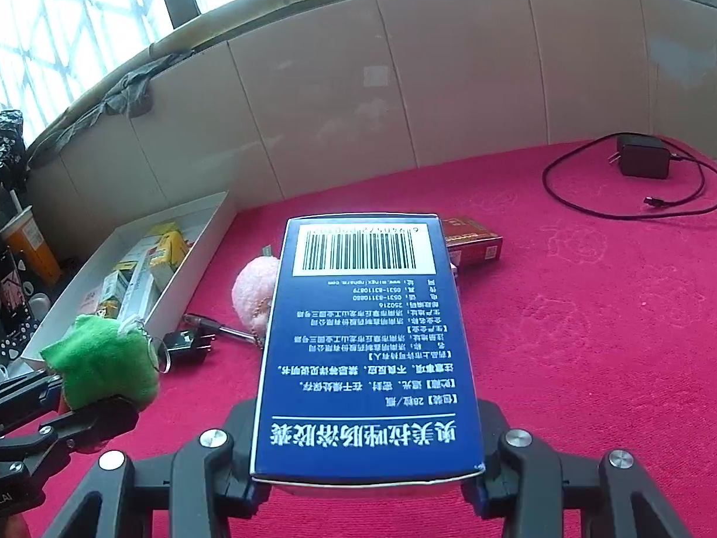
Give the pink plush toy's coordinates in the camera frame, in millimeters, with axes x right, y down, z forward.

(-85, 9, 270)

